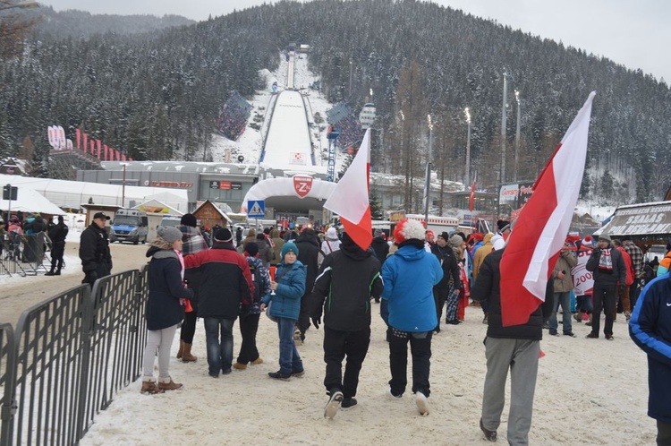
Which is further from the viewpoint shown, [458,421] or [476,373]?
[476,373]

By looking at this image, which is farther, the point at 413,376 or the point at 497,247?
the point at 497,247

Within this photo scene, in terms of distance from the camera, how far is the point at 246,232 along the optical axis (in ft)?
130

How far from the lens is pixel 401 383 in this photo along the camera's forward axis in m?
6.73

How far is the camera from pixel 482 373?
8391 millimetres

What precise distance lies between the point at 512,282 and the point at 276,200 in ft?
187

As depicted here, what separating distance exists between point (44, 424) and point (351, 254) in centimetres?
310

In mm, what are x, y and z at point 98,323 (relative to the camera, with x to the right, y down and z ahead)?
(-2061, 877, 5469)

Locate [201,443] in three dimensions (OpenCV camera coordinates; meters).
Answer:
(-1.11, 1.82, 5.19)

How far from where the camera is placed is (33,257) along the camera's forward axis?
69.1 feet

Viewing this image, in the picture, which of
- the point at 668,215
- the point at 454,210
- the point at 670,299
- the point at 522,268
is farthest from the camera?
the point at 454,210

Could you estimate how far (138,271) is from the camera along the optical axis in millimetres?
7230

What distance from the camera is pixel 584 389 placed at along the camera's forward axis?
25.2ft

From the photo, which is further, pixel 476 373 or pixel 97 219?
pixel 97 219

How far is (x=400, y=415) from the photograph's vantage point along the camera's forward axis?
20.4ft

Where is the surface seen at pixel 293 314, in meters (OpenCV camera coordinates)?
(-0.52, 1.13, 7.71)

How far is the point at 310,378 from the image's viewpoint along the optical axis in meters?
7.86

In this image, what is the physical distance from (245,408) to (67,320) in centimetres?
238

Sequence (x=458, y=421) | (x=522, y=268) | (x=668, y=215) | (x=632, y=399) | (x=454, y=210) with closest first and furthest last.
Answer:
1. (x=522, y=268)
2. (x=458, y=421)
3. (x=632, y=399)
4. (x=668, y=215)
5. (x=454, y=210)

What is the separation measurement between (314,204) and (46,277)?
46297 millimetres

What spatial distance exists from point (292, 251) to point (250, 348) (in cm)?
152

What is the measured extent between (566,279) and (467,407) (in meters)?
6.18

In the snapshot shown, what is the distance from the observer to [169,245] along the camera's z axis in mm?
6812
